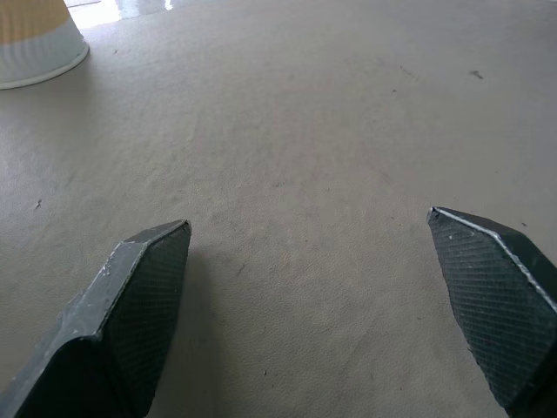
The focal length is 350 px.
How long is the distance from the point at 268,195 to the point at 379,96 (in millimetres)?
89

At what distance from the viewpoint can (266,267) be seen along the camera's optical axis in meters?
0.104

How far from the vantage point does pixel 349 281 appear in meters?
0.101

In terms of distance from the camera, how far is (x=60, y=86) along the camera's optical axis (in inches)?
7.01

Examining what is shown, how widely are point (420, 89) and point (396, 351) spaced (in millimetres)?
140

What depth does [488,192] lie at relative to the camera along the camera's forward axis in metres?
0.125

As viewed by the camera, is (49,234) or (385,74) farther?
(385,74)

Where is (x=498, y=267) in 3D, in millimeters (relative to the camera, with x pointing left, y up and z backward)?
(-45, -12, -70)

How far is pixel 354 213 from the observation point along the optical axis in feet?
0.389

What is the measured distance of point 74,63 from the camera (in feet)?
0.620

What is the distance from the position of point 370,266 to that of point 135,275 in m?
0.067

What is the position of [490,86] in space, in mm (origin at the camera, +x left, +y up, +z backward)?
(-111, 65, -180)

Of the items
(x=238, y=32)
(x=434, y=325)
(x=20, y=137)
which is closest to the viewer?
(x=434, y=325)

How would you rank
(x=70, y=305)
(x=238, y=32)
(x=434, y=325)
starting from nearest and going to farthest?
(x=70, y=305), (x=434, y=325), (x=238, y=32)

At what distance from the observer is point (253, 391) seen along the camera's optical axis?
0.082 meters

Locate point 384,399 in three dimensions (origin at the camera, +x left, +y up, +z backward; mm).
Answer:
(-25, -45, -81)

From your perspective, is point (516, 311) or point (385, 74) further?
point (385, 74)

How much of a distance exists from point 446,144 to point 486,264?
85 mm

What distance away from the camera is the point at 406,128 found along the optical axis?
0.503ft

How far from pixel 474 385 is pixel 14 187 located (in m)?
0.158

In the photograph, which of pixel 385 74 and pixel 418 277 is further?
pixel 385 74

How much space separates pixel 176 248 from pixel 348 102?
117 mm

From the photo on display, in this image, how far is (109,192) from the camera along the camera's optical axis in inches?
4.87
